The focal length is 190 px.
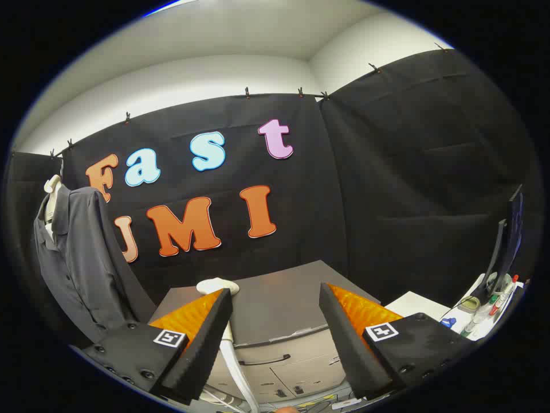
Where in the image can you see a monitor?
(509, 241)

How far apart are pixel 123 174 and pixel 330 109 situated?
4.869ft

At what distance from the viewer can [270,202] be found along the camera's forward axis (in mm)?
1110

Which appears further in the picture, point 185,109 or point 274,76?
point 274,76

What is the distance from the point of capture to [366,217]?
1078 millimetres

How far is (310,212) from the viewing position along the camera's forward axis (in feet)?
3.877

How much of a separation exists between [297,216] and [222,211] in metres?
0.456

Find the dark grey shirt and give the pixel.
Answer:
[79,258]

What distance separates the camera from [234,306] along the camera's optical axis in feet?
1.293

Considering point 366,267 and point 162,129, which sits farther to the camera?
point 366,267

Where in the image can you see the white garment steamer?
[217, 285]

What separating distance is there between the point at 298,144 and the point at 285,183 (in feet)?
1.046

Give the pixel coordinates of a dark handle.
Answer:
(264,361)

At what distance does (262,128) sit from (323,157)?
1.511 feet

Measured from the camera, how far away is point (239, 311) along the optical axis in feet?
1.208

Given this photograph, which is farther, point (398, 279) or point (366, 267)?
point (366, 267)

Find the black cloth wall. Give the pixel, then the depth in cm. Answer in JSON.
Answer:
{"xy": [405, 189], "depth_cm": 81.0}

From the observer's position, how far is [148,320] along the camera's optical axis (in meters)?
0.329

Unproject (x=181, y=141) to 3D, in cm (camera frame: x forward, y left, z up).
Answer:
(94.4, 54.2, 43.9)

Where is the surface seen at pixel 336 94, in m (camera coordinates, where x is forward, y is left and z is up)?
(1.096, -0.447, 0.947)

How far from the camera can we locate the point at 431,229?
0.684m

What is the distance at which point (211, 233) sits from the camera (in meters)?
0.995

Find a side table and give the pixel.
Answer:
(420, 304)
